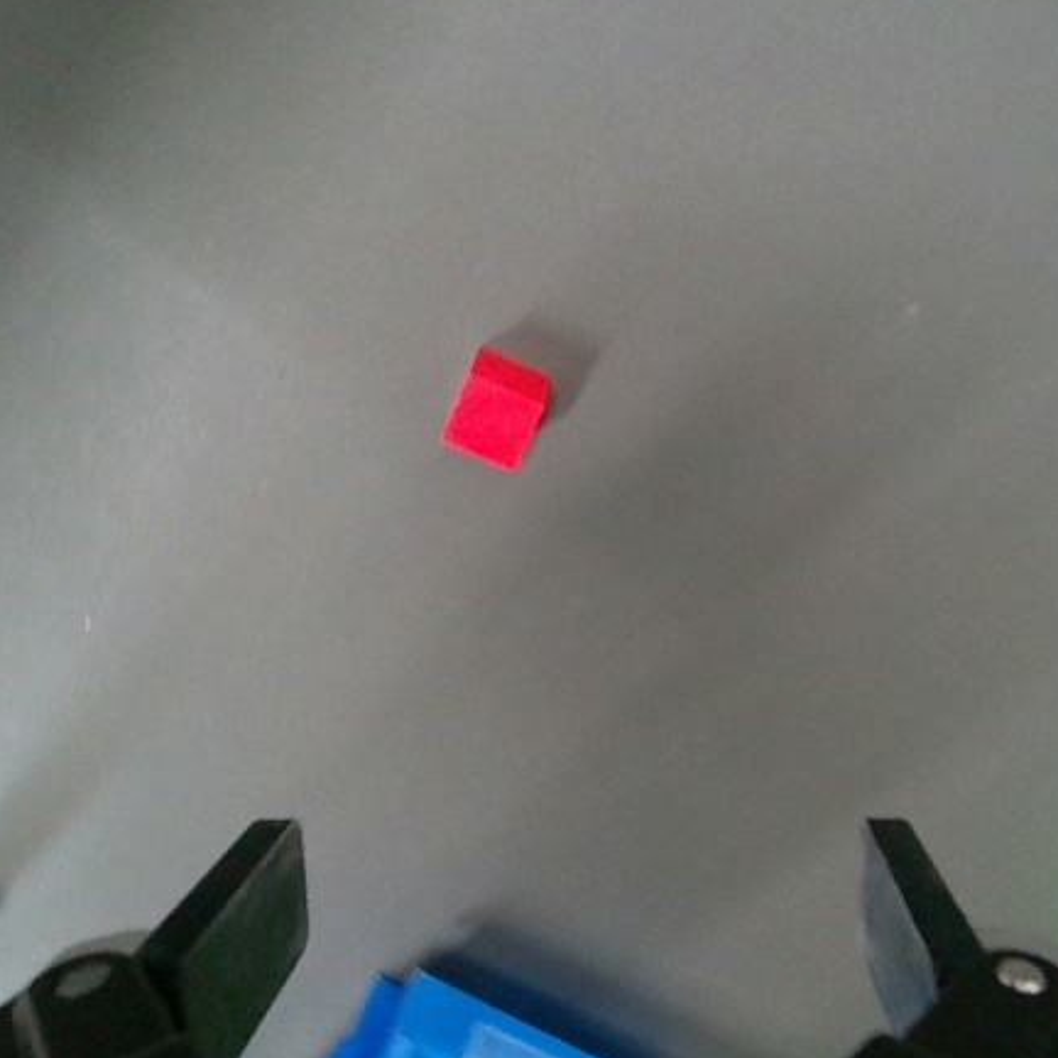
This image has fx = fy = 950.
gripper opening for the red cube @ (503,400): 3.4 cm
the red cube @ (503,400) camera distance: 40.3 cm
